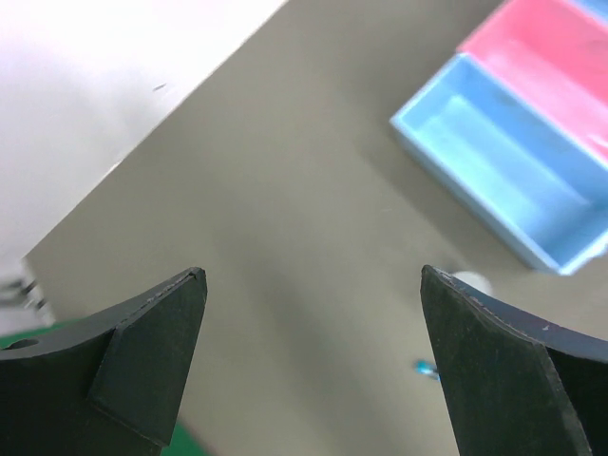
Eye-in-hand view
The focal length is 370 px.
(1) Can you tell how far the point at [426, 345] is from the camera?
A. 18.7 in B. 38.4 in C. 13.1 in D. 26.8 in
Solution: C.
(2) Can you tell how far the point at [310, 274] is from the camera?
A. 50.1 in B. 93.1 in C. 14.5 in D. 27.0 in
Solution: C.
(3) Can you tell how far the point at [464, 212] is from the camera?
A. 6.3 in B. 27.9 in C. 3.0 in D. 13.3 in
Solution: D.
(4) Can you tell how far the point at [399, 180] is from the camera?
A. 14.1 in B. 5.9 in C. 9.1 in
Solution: A.
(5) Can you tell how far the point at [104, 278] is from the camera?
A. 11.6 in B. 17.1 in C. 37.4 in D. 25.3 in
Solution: B.
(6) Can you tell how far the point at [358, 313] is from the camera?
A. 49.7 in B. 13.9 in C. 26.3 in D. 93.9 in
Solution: B.
